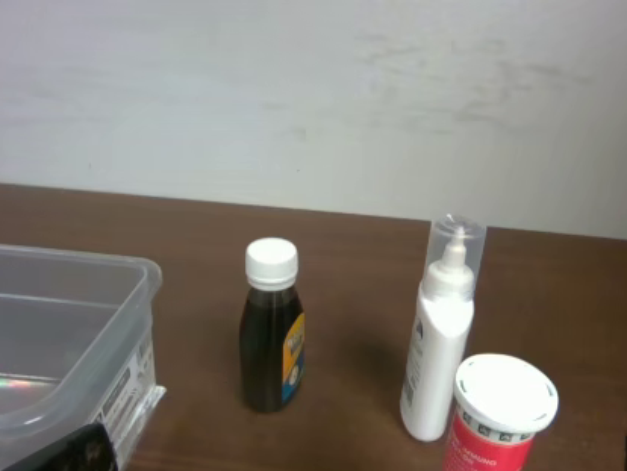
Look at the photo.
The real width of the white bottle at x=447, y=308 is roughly 3.0cm.
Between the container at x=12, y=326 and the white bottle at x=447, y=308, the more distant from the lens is the container.
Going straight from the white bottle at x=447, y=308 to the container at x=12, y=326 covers 27.3cm.
